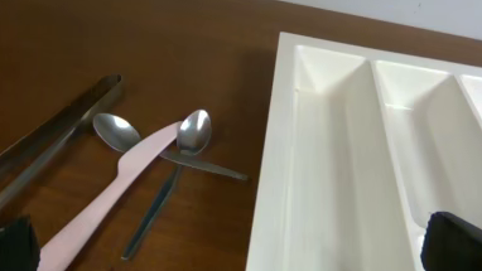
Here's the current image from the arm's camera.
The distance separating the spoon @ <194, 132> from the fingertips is 23.7 centimetres.
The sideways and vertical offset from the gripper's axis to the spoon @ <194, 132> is 3.1 centimetres to the left and 10.3 centimetres down.
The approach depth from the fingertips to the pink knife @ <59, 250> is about 11.1 centimetres.
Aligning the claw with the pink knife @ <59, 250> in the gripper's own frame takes 10.6 centimetres to the left and 12.5 centimetres down.
